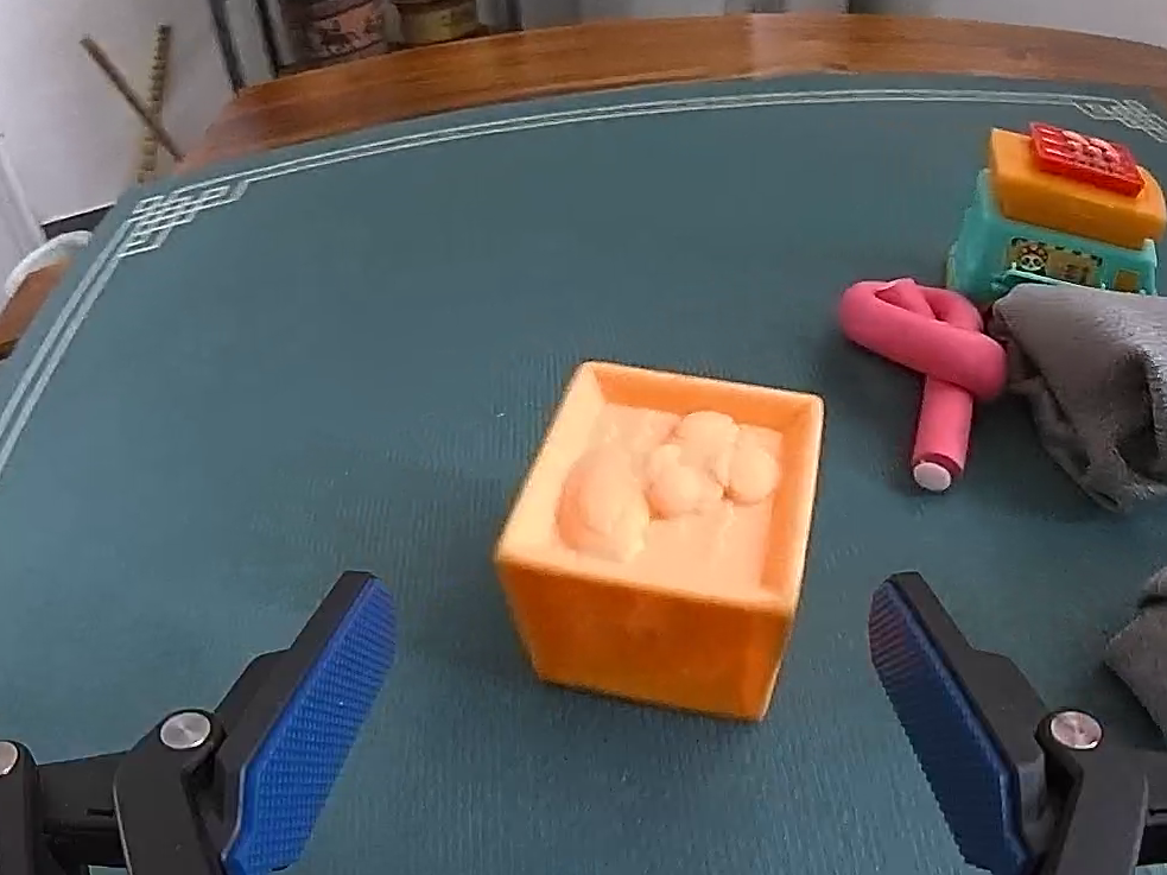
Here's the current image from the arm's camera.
grip width for the orange cube at column 649, row 557: 5.1 centimeters
direct distance the orange cube at column 649, row 557–the knotted pink foam tube at column 926, row 333: 11.9 centimeters
nearer the camera, the knotted pink foam tube at column 926, row 333 or the orange cube at column 649, row 557: The orange cube
